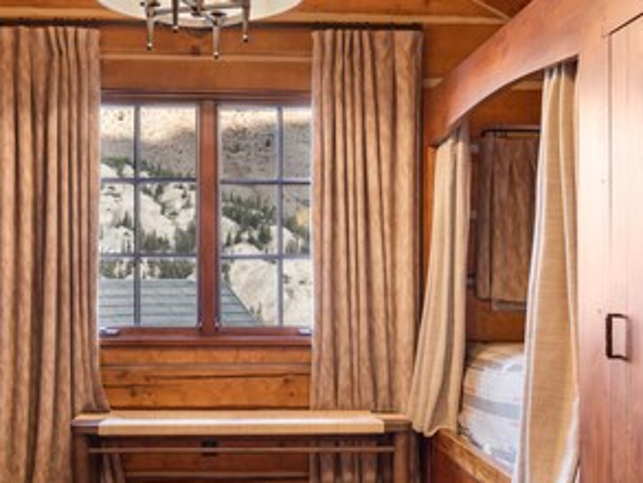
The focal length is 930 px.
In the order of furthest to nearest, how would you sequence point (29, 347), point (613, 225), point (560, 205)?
point (29, 347)
point (560, 205)
point (613, 225)

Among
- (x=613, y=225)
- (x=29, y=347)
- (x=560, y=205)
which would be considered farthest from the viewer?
(x=29, y=347)

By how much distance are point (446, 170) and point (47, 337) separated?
6.78 ft

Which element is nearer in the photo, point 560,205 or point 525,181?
point 560,205

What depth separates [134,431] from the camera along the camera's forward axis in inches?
162

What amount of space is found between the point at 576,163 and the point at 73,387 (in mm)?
2704

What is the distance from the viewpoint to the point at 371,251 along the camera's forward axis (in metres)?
4.65

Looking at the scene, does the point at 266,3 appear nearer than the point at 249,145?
Yes

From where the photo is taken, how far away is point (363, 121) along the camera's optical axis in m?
4.69

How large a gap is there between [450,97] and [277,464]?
6.51 feet

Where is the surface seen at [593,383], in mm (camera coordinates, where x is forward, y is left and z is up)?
(2574, -739, -388)

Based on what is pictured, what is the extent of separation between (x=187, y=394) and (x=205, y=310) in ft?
1.44

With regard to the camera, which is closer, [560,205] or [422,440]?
[560,205]

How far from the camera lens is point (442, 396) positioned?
14.5ft

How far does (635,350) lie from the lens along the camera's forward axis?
91.3 inches

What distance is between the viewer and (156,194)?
15.9 ft

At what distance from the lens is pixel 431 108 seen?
475cm

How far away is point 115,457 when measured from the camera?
453 cm

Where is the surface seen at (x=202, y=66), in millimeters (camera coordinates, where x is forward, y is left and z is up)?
(4771, 606, 883)

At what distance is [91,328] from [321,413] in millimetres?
1202

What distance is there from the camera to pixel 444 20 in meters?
4.89

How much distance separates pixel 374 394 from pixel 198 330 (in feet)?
3.15

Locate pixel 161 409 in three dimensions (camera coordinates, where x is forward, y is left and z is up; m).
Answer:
(4.64, 0.81, -0.85)
